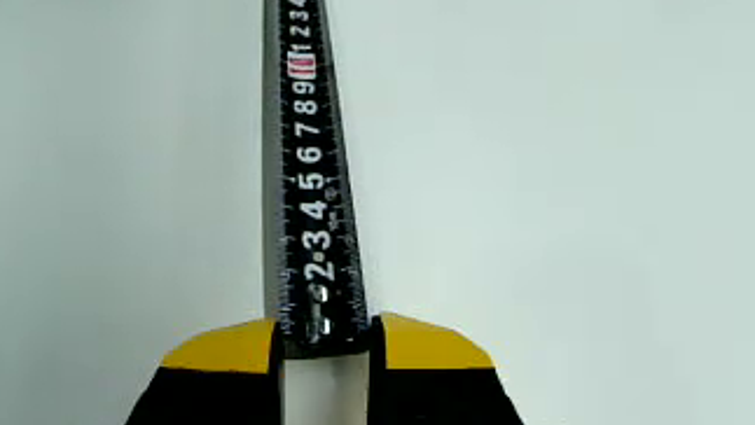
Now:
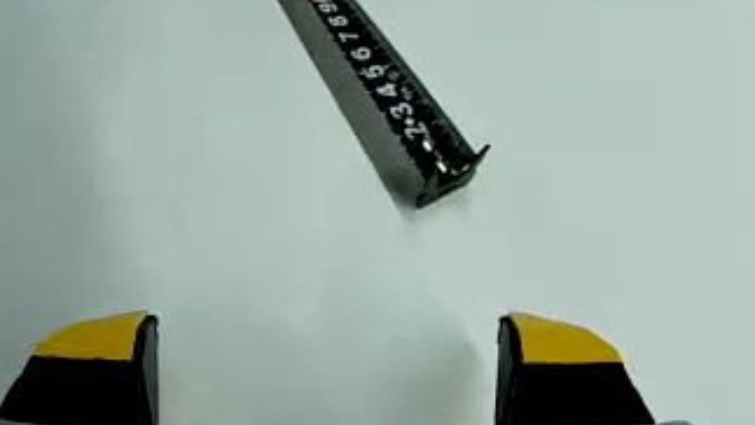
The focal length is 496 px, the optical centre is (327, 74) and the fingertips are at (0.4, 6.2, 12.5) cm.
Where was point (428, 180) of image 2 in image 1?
[293, 339]
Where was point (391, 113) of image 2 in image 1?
[301, 239]
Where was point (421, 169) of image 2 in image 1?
[293, 322]
